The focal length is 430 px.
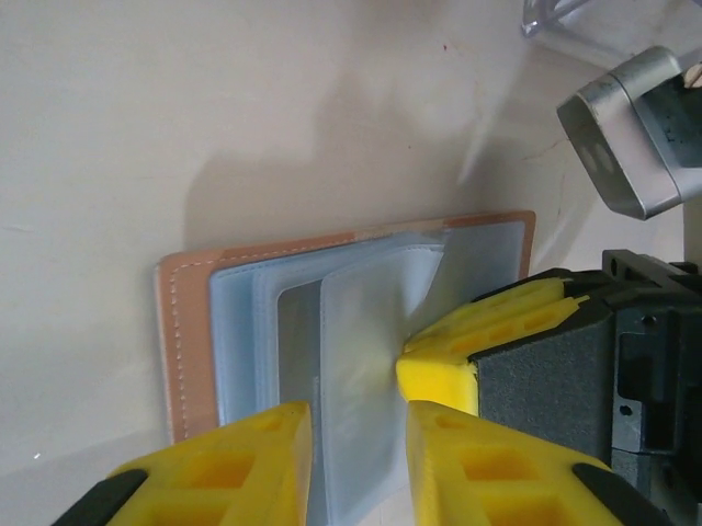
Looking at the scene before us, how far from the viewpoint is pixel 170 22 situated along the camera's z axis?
9.5 cm

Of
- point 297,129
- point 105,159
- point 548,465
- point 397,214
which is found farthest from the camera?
point 397,214

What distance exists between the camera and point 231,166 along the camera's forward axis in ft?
0.362

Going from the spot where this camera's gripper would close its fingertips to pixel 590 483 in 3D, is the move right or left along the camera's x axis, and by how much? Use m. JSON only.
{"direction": "right", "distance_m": 0.032}

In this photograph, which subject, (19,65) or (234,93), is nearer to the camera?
(19,65)

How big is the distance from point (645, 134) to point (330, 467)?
0.138 metres

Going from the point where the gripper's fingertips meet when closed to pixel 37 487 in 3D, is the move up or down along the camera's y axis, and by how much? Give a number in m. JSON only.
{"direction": "down", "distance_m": 0.018}

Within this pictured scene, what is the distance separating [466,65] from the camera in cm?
15.2

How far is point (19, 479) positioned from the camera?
0.320 feet

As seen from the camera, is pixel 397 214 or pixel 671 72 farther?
pixel 397 214

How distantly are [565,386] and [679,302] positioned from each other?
36mm

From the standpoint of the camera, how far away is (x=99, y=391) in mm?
104

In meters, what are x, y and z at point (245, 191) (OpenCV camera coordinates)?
(-0.028, -0.019, 0.114)

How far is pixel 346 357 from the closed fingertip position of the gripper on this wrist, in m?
0.044

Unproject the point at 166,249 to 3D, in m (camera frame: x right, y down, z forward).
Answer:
(-0.046, -0.003, 0.106)

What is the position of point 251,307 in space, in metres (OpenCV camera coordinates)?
(-0.026, 0.012, 0.113)

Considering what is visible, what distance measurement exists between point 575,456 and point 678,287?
0.079 m

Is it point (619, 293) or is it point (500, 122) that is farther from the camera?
point (500, 122)

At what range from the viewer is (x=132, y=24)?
91 mm

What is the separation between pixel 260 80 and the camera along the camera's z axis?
110 millimetres

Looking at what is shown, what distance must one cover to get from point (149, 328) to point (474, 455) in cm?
8.1

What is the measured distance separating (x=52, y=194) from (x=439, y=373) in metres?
0.110

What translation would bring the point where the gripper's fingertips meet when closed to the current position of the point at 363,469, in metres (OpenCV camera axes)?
(0.003, 0.041, 0.063)

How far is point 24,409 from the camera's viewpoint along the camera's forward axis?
0.095 metres

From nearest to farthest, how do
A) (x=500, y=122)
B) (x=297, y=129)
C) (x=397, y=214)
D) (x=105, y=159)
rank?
(x=105, y=159) → (x=297, y=129) → (x=397, y=214) → (x=500, y=122)

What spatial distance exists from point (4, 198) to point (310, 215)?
0.234ft

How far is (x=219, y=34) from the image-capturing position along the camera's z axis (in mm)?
101
